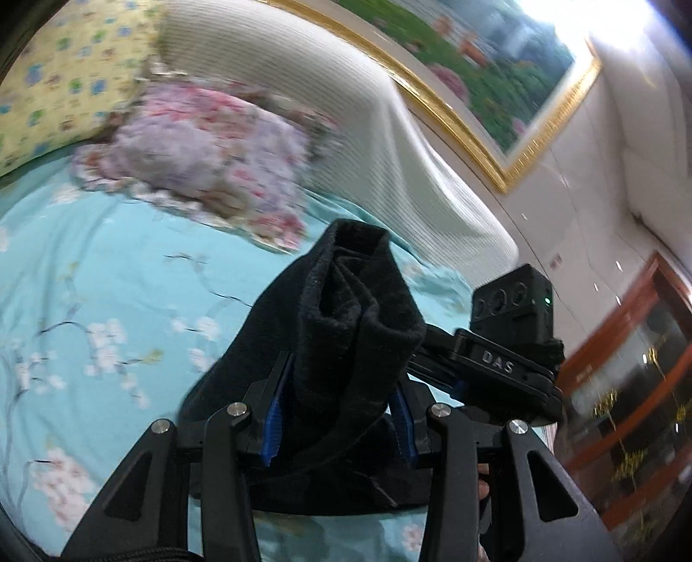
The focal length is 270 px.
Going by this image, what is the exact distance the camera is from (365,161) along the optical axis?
546 mm

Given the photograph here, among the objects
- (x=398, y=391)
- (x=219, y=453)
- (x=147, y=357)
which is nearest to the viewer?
(x=219, y=453)

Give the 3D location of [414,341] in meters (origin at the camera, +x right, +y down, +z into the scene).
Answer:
(0.027, 0.018, 0.093)

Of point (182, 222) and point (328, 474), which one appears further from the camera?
point (182, 222)

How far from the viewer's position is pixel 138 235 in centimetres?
27.9

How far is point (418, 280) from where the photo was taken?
0.727 meters

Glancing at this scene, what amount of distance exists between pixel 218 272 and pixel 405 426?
33.2 cm

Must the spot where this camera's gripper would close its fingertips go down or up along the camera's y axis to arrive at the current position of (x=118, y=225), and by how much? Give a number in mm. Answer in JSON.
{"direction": "up", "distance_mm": 124}

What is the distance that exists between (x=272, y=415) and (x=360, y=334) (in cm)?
4.2

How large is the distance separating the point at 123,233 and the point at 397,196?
59.3 centimetres

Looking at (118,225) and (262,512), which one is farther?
(118,225)

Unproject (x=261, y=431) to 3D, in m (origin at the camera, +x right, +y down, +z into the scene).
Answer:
(-0.025, 0.044, 0.074)

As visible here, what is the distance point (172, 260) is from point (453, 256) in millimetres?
796

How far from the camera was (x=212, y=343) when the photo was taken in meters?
0.269

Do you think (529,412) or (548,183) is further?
(548,183)

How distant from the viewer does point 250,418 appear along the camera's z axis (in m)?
0.079

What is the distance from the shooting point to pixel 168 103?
30.0 centimetres

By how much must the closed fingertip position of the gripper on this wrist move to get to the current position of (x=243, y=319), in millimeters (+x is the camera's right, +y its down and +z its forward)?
(-122, 0, 192)

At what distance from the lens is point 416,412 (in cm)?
8.1

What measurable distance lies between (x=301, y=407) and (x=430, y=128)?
89.6cm

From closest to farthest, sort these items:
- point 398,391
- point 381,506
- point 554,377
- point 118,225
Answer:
1. point 398,391
2. point 554,377
3. point 381,506
4. point 118,225

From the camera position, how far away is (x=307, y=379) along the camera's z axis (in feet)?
0.326

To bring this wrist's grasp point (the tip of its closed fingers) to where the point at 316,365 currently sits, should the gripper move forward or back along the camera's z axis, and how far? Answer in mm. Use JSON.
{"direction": "back", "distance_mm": 35}

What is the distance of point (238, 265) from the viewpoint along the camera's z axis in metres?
0.376

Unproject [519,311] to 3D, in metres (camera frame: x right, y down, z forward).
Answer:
(0.131, 0.014, 0.165)

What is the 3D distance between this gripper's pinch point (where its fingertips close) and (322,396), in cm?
3.1

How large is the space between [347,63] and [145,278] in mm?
532
